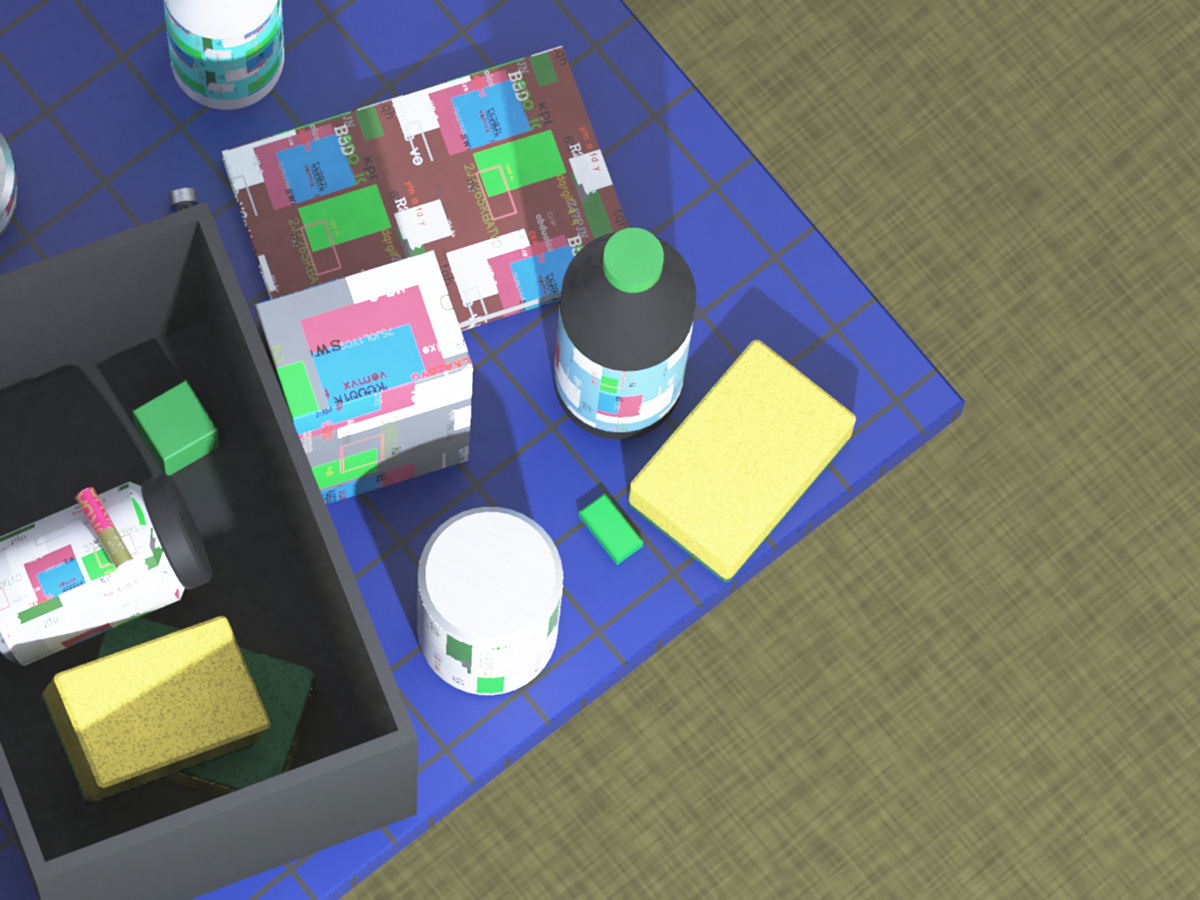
The surface at (684, 843) or the sponge @ (741, 460): which one is farther away from the camera? Use a full sentence. Answer: Given the surface at (684, 843) and the sponge @ (741, 460), the farther one from the lens is the surface at (684, 843).
Can you tell how far the block @ (176, 428) is from the camera (m)? Use a full sentence. Answer: The range from the camera to the block @ (176, 428) is 2.90 meters.
How far away does the book @ (438, 187) sit from the point where this was shot (m)? Use a full sentence. Answer: The distance from the camera to the book @ (438, 187) comes out to 2.96 meters.
Tell me the distance from the viewpoint to the bottle @ (623, 334). In m, please. Use a full sentence. Answer: The range from the camera to the bottle @ (623, 334) is 2.79 meters.
Could you estimate how far the surface at (41, 36) is from the camera (m)? Use a full sentence. Answer: The z-distance from the camera to the surface at (41, 36) is 3.00 meters.
Guess how far the surface at (497, 527) is from the lens. In m, please. Use a full sentence. Answer: The depth of the surface at (497, 527) is 2.81 meters.
distance the block @ (176, 428) and the bottle @ (623, 334)
In m, please. Use a full sentence. Answer: The block @ (176, 428) and the bottle @ (623, 334) sit about 0.26 meters from each other.
